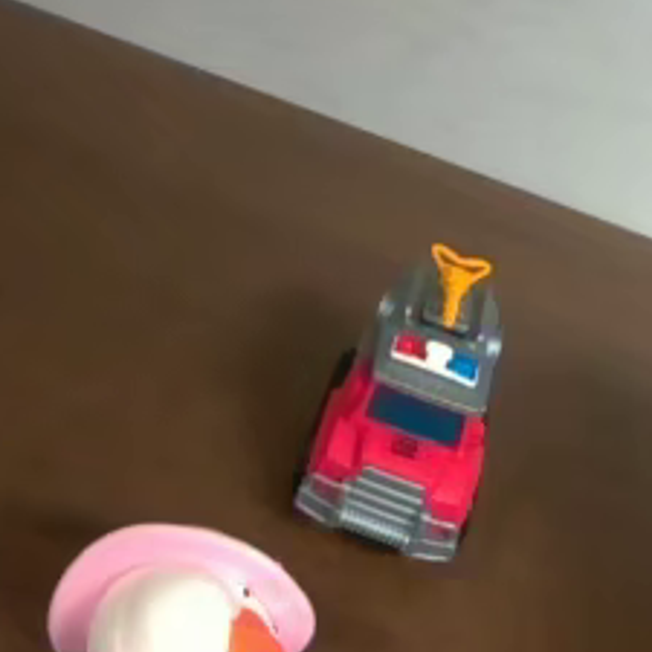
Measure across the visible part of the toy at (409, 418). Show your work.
Physical size ≈ 10.6 cm
Edge pixels: (370, 536), (463, 259)
Size in pixels = sqrt((463 - 370)^2 + (536 - 259)^2) = 292 px
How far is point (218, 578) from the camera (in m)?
0.236
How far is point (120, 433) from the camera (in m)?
0.338
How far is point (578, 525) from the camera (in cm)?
37.0
